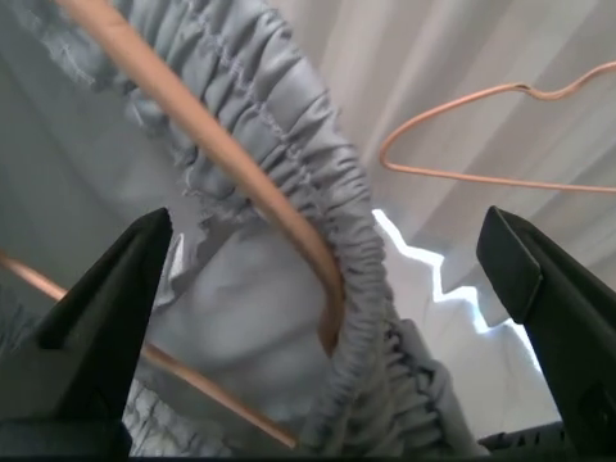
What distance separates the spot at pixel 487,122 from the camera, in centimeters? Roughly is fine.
Roughly 102 cm from the viewpoint.

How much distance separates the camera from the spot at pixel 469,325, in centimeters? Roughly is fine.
I'd say 129 cm.

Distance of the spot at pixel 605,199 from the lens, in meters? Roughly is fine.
Roughly 0.92 m.

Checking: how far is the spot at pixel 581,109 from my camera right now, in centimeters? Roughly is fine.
Around 87 cm.

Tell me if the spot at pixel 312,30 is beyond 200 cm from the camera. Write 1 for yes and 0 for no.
0

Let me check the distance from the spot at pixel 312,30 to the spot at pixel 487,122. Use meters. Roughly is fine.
I'd say 0.57 m.

